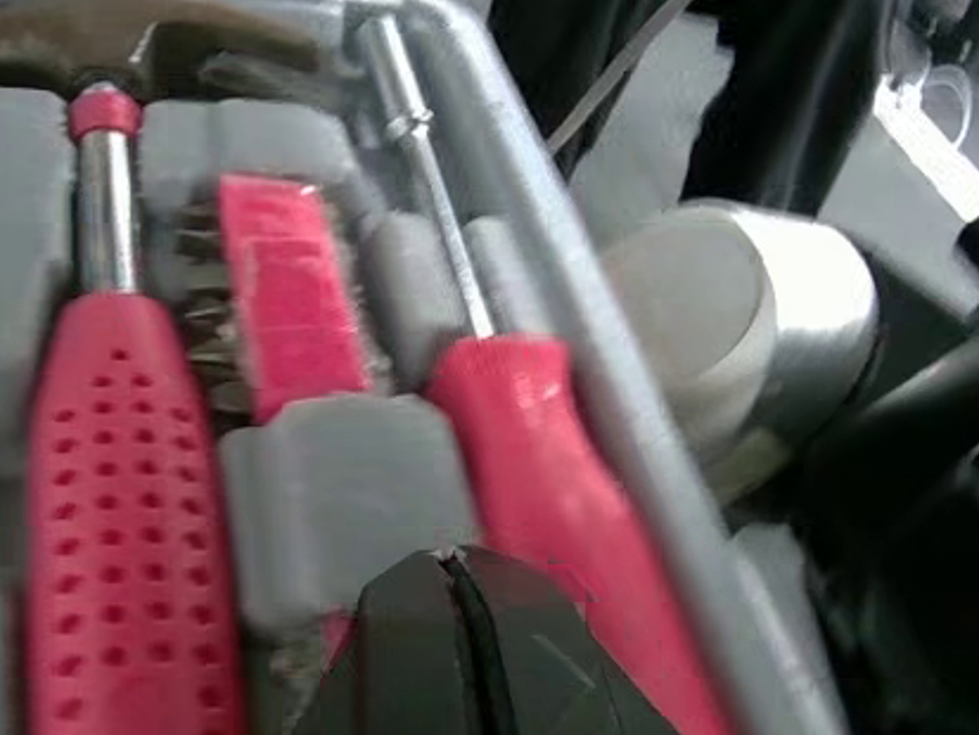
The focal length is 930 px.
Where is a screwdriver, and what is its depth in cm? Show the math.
Pixel: (133, 676)
Endpoints: (29, 571), (228, 571)
Apparent size = 228 - 29 = 199 px
Real size: about 2.1 cm
Distance from the camera = focal length * real size / apparent size = 930 * 2.1 / 199 = 9.8 cm
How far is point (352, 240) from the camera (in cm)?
14.5
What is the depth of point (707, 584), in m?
0.115
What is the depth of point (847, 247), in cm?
28.1
